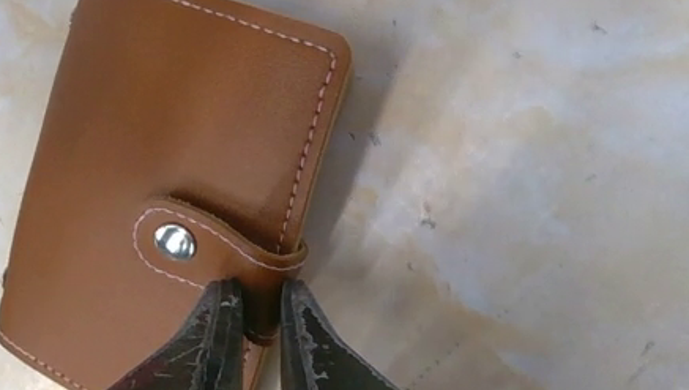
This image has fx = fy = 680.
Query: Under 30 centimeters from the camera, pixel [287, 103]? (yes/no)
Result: yes
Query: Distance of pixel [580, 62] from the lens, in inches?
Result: 5.5 inches
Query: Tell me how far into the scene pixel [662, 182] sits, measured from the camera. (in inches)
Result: 5.3 inches
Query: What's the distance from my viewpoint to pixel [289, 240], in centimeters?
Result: 14.3 centimeters
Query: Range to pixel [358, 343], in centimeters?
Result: 15.7 centimeters
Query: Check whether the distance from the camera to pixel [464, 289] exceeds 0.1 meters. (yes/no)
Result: yes
